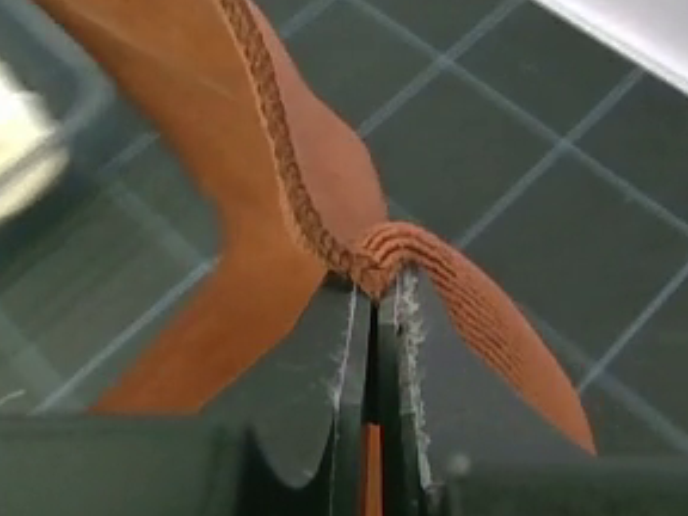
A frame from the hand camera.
Tell me if the spot at (91,240) is beyond 30 centimetres from the camera. (Y/N) Answer: Y
What depth does the camera see the spot at (438,395) at? Answer: Close to 9.2 centimetres.
Range to the spot at (306,60)? Answer: 65.3 centimetres, roughly.
What distance separates the spot at (483,149) from the camera? Answer: The camera is 60.1 centimetres from the spot at (483,149).
